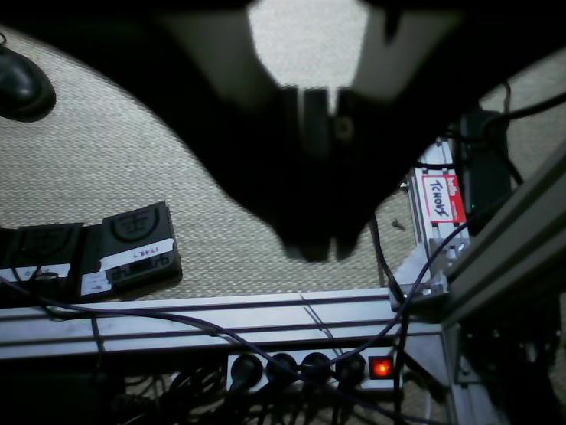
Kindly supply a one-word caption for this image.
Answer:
Workspace
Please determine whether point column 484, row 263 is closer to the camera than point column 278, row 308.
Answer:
yes
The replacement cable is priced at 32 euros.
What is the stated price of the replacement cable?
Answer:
32 euros
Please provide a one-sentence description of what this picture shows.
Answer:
The picture shows a carpeted floor seen past dark, blurred gripper parts, with metal profile rails, black cables, a power strip with a lit red switch, dark boxes bearing white labels, and part of a black shoe.
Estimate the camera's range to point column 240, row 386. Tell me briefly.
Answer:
Approximately 49.7 cm.
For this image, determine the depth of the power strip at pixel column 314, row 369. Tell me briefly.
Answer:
Its depth is about 49.4 cm.
